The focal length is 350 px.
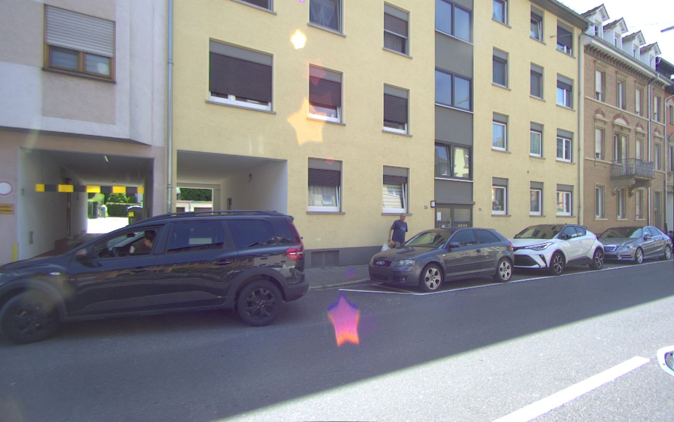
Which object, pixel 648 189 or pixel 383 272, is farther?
pixel 648 189

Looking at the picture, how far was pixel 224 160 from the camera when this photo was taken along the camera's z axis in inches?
474

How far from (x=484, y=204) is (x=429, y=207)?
3336 millimetres

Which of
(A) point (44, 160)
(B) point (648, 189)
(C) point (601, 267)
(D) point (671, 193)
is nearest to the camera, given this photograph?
(A) point (44, 160)

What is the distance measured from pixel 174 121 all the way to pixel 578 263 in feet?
45.2

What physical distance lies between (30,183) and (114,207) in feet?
99.6

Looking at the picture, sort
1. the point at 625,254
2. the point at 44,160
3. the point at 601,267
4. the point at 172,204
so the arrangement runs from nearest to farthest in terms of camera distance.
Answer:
the point at 172,204
the point at 44,160
the point at 601,267
the point at 625,254

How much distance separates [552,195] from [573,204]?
2249 mm

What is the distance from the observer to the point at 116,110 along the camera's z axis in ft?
24.8

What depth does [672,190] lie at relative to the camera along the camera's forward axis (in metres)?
26.8

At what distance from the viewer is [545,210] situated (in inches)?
690

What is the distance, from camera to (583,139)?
764 inches

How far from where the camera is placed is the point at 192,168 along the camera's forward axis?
47.5 feet

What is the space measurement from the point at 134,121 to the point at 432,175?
10.0 metres

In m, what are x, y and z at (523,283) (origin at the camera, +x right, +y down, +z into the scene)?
(4.38, 1.59, 8.23)

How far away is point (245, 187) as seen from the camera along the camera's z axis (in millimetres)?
13677

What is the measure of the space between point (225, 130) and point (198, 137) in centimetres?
74

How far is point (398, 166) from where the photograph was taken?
41.2ft

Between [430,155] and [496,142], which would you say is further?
[496,142]

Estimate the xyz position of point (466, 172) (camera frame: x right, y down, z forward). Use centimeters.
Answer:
(538, -166, 1469)

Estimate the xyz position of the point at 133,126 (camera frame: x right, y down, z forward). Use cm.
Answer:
(-467, -190, 786)

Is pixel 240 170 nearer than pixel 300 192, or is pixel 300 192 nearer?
pixel 300 192

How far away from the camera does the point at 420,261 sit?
25.0ft
